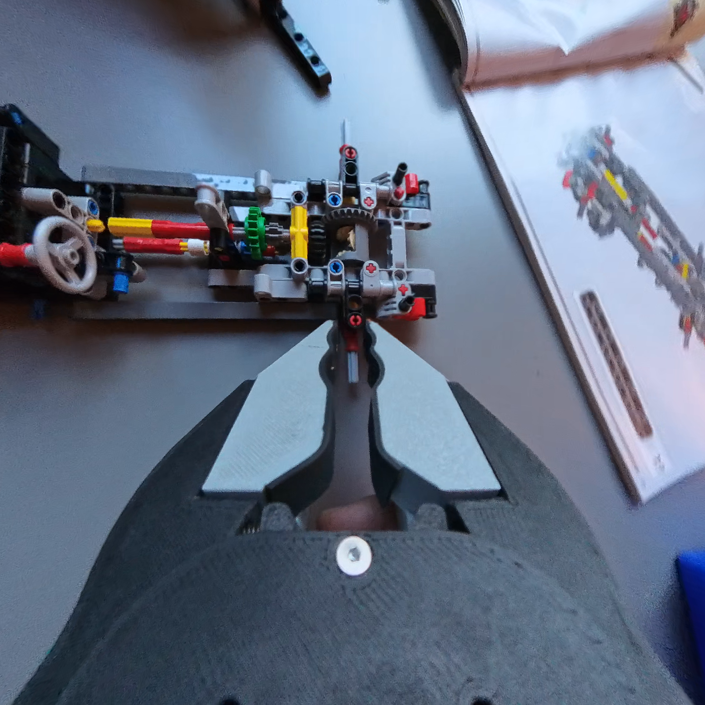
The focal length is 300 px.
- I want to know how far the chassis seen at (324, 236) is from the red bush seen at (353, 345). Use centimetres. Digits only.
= 5.3
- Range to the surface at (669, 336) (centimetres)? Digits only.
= 17.6
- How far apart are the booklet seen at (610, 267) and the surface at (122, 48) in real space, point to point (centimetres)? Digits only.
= 30.2
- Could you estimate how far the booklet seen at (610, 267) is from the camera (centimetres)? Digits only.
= 17.7
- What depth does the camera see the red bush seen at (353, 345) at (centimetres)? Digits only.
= 14.3
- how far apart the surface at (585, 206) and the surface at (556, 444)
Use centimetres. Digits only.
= 14.5
